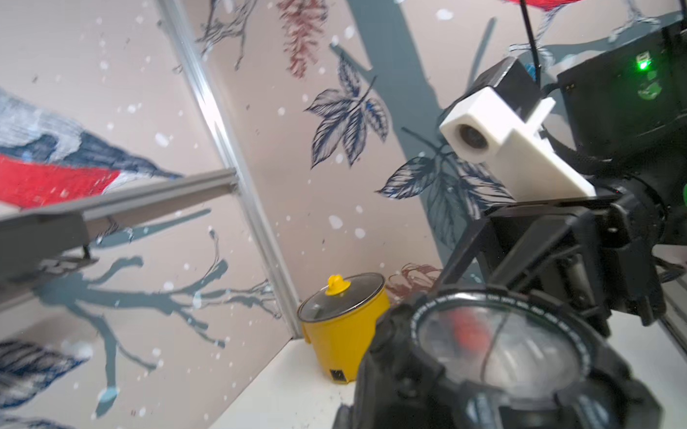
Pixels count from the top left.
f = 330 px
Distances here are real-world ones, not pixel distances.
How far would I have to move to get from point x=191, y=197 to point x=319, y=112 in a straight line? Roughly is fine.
334 millimetres
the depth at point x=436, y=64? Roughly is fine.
564 millimetres
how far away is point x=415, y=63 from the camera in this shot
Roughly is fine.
577 millimetres
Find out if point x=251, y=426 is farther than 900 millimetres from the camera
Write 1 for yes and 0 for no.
0
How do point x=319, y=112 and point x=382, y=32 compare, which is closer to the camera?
point x=382, y=32
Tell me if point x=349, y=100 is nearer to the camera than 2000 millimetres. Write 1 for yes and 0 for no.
1
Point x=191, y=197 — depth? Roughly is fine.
746 millimetres
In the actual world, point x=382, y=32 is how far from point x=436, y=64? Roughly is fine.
109 millimetres
